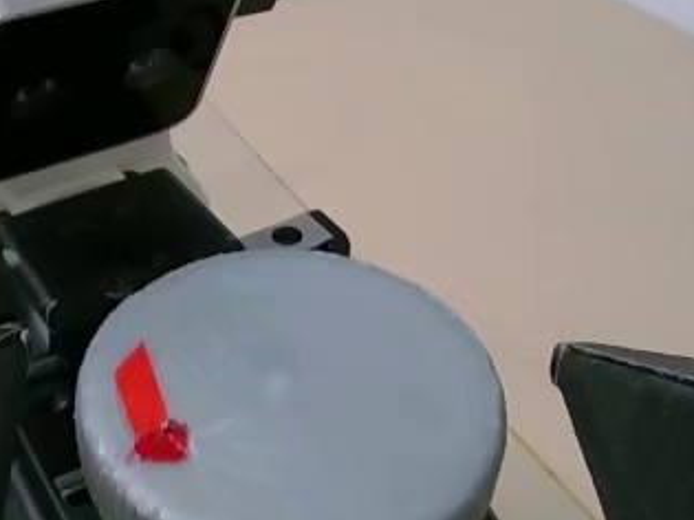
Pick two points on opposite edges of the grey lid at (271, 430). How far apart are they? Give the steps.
Physical size ~ 4.6 cm
Opposite edges: (78, 430), (503, 430)
Size in pixels = 503 - 78 = 425 px
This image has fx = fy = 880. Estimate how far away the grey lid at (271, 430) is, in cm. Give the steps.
Depth = focal length * physical size / size in pixels = 880 * 4.6 / 425 = 9.5 cm
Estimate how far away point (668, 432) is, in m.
0.080
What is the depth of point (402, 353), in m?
0.100
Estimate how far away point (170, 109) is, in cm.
14.2
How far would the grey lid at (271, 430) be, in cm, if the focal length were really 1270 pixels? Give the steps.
Depth = focal length * physical size / size in pixels = 1270 * 4.6 / 425 = 13.7 cm
